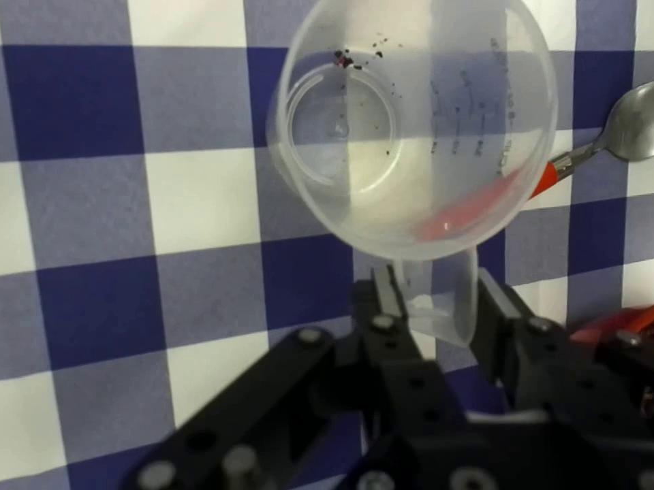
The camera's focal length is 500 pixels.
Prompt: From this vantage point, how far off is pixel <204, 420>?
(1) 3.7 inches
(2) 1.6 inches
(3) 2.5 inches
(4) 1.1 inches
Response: 1

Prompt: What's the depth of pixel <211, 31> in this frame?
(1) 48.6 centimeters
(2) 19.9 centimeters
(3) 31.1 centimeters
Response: 2

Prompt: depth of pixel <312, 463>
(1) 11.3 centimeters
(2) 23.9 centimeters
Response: 2

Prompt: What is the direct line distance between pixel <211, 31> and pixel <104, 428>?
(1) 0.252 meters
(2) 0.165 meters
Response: 2

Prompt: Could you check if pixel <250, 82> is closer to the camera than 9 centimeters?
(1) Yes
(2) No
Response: 2

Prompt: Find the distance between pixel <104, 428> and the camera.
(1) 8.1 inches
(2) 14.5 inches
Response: 1

